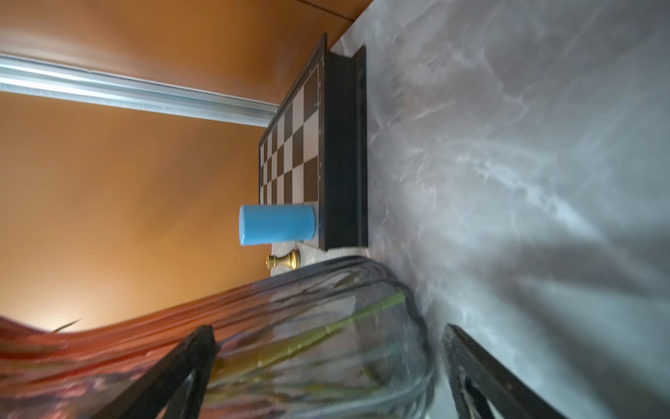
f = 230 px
[request] what sideways move puts the gripper in line with the gold pawn seen at (282, 260)?
[1] 0.069 metres right
[2] 0.069 metres left
[reply] 2
[request] How far forward, along the gripper's axis, is the gold pawn seen at (282, 260) from the tips of the jaws?
[1] 0.027 metres
[2] 0.107 metres
[3] 0.213 metres
[4] 0.054 metres
[reply] 3
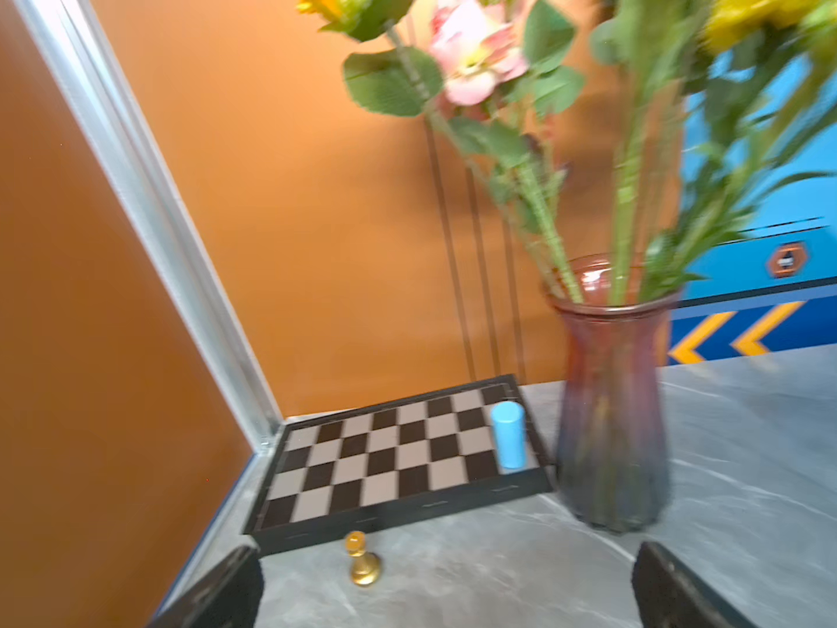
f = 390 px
[request] what sideways move puts the gripper in line with the blue cylinder seen at (506, 432)?
[1] 0.054 metres right
[2] 0.054 metres left
[reply] 1
[request] How far forward, along the gripper's axis, is the chessboard seen at (387, 462) from the tips of the jaws?
[1] 0.448 metres
[2] 0.270 metres
[3] 1.231 metres
[4] 0.742 metres
[reply] 2
